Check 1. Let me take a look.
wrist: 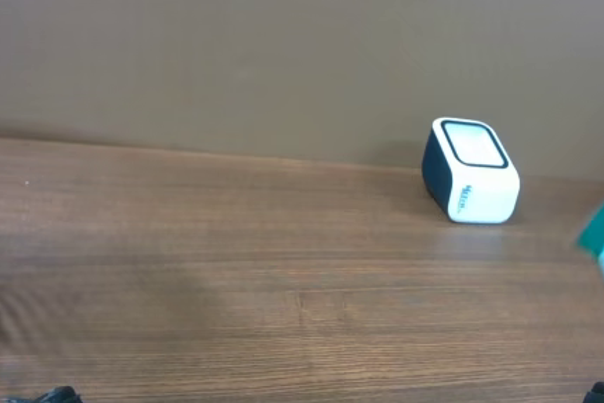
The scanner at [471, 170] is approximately 0.11 metres in width.
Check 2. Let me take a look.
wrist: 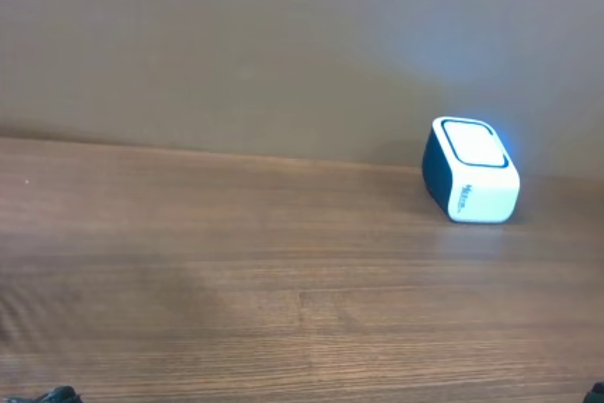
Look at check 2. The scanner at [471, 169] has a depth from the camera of 0.51 metres.
